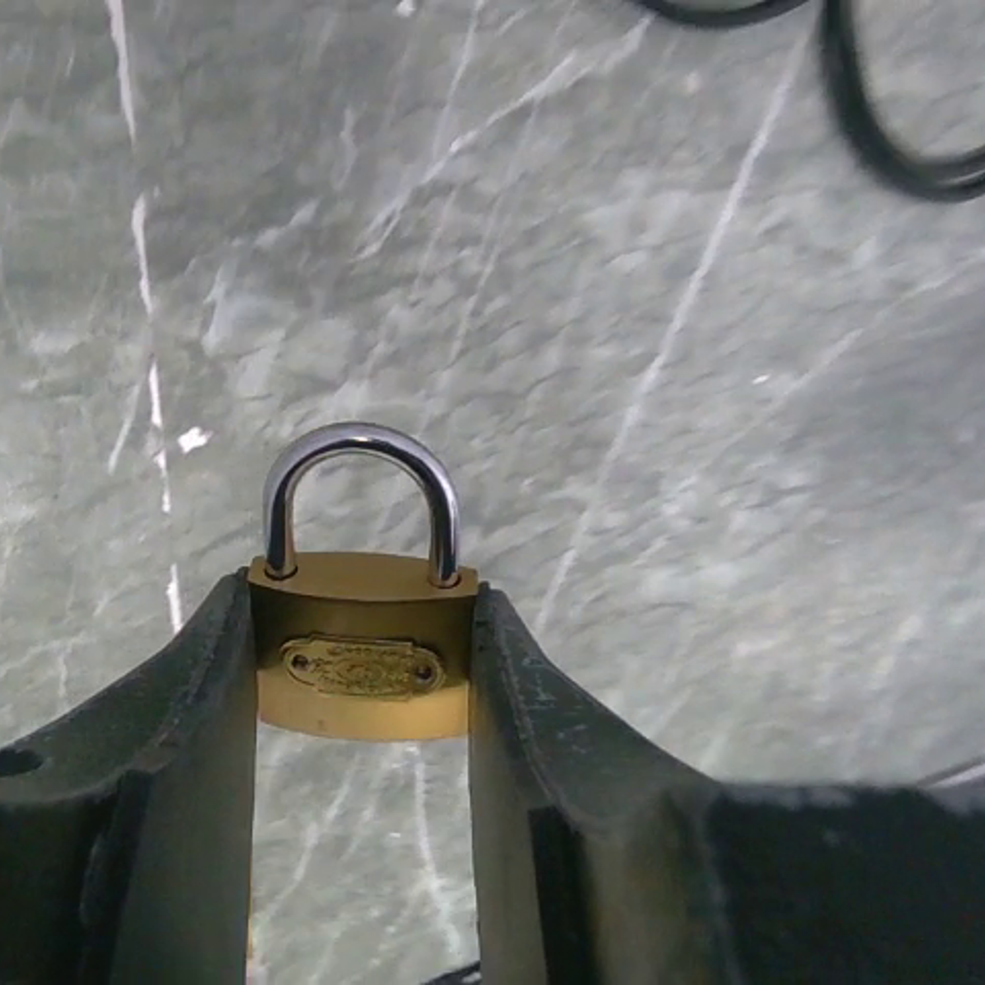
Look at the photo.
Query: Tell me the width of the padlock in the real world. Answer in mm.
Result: 37 millimeters
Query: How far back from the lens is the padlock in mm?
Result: 142 millimeters
